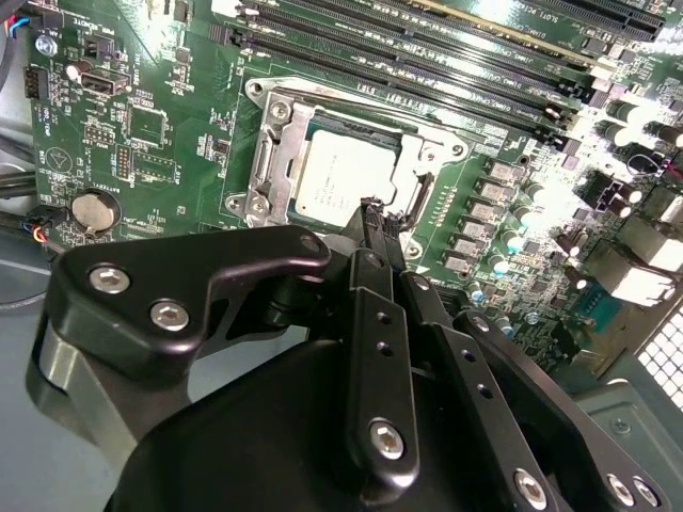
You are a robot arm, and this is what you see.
What distance is the spot at pixel [404, 20] from the camera at? (in inches) -> 7 in
Tell me the distance from the viewpoint to the spot at pixel [272, 397]. (in inches) -> 3 in
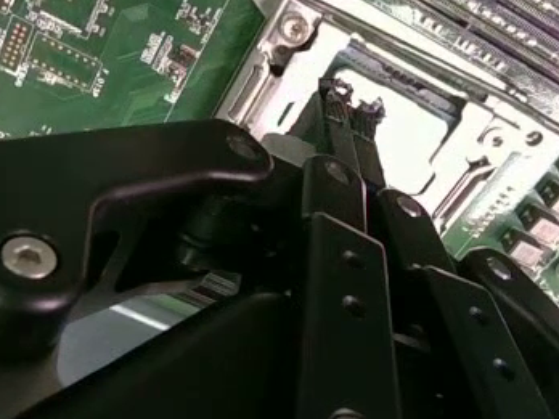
What distance is the spot at pixel [513, 382] from the camera at? (in inches) -> 3 in
Tell me the distance from the viewpoint to the spot at pixel [333, 288]. (in inches) -> 3 in
